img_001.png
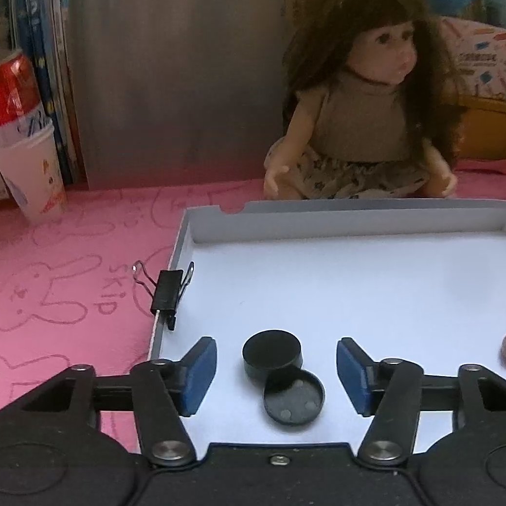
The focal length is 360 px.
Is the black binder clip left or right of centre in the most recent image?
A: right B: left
B: left

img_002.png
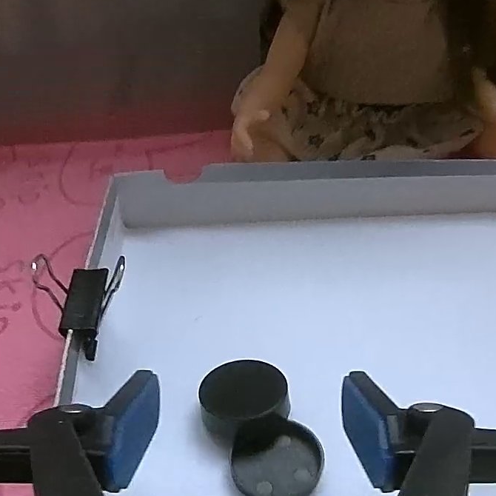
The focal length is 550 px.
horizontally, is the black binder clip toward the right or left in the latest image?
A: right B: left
B: left

